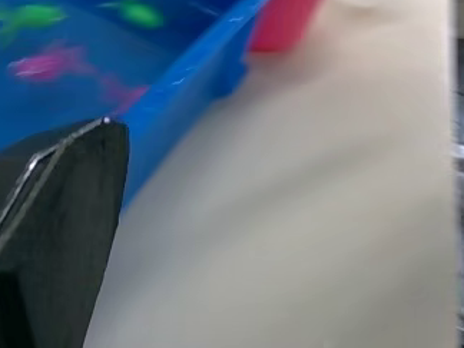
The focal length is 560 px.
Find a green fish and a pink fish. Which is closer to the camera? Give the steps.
Green fish: pixel (136, 13), depth ≈ 34.1 cm
Pink fish: pixel (60, 60), depth ≈ 28.5 cm
Depths: 28.5 < 34.1
Closer to the camera: pink fish
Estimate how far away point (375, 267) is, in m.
0.264
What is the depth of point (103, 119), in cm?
8.4
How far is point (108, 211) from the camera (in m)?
0.087
